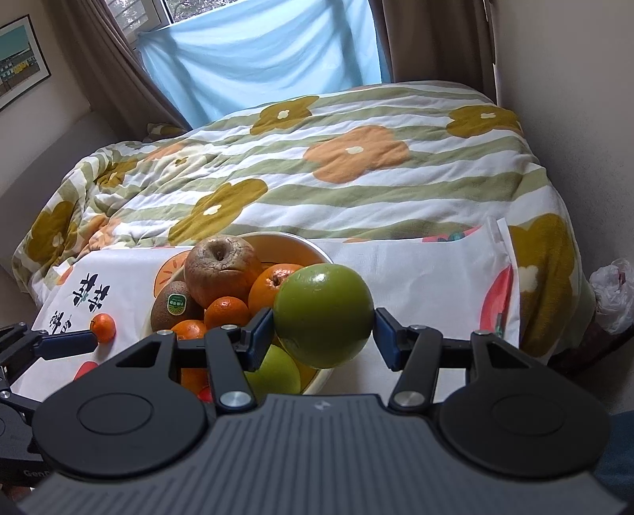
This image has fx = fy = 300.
The large green apple at (324, 306) measures 1.7 inches across.
Comparing the cream round fruit bowl with the large green apple at (324, 306), the nearer to the camera is the large green apple.
The distance from the camera to the kiwi at (174, 306) is 9.5 inches.
